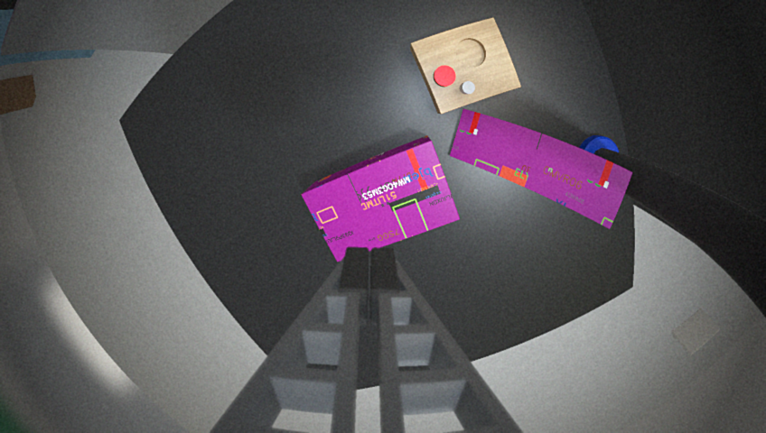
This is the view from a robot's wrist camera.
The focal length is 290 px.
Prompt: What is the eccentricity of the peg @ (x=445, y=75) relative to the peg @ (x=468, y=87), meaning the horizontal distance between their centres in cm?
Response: 3 cm.

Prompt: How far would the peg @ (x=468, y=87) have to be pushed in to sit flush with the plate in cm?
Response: 2 cm.

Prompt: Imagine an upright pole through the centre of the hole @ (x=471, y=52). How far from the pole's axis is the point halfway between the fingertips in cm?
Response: 17 cm.

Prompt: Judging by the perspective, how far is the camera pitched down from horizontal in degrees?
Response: 68°.

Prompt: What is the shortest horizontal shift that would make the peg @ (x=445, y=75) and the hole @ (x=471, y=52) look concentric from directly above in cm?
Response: 5 cm.

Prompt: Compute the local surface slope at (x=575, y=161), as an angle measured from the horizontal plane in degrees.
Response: 40°.

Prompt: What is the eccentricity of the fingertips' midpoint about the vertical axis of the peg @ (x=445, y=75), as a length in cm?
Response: 12 cm.

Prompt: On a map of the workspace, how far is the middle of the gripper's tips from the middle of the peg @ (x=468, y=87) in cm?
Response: 13 cm.

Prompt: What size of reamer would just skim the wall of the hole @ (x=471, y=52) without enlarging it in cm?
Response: 4 cm.

